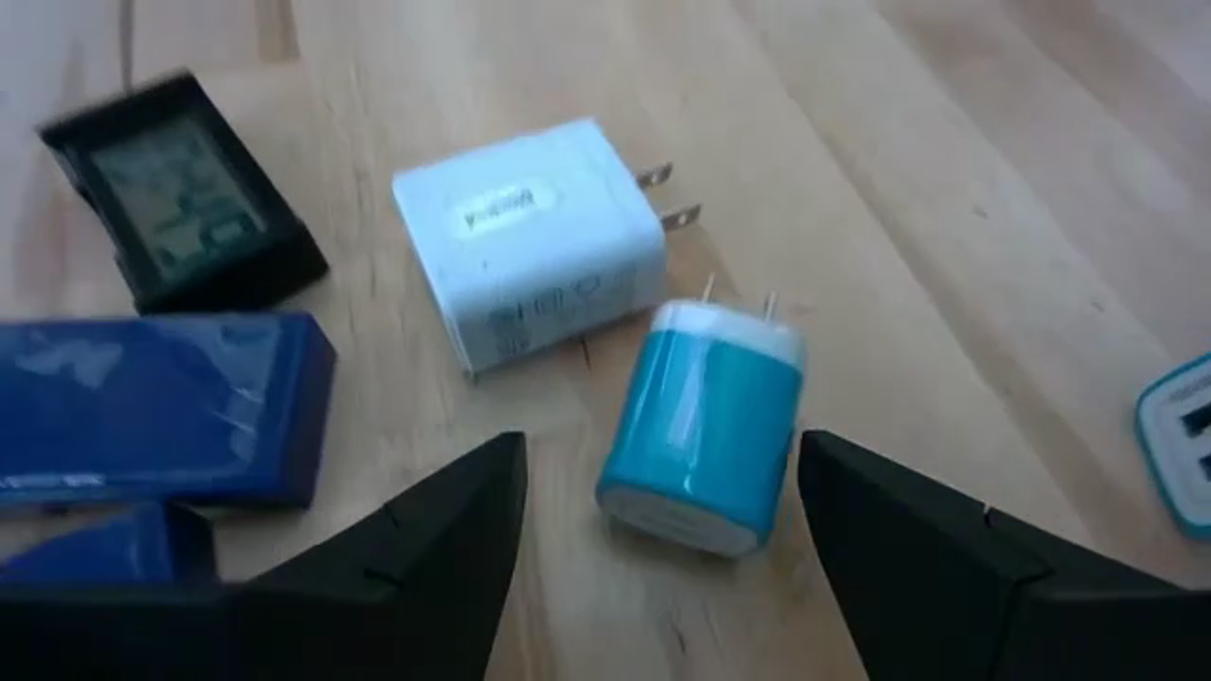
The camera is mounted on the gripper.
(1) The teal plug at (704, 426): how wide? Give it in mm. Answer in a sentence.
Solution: To grasp the teal plug at (704, 426), the gripper must open about 27 millimetres.
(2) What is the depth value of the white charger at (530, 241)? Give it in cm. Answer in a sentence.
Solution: Along the camera's viewing axis, the white charger at (530, 241) is 10.7 centimetres out.
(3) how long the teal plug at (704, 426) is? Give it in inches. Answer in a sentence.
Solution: The real-world length of the teal plug at (704, 426) comes to approximately 1.6 inches.
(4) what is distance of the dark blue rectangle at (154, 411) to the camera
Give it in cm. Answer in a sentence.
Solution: Measured from the camera, the dark blue rectangle at (154, 411) is 10.1 centimetres away.
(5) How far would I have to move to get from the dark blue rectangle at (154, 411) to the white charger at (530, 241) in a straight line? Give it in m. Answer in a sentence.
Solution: distance from the dark blue rectangle at (154, 411) to the white charger at (530, 241) is roughly 0.069 metres
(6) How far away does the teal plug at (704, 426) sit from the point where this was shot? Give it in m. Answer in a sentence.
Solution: In this image, the depth of the teal plug at (704, 426) is roughly 0.092 metres.
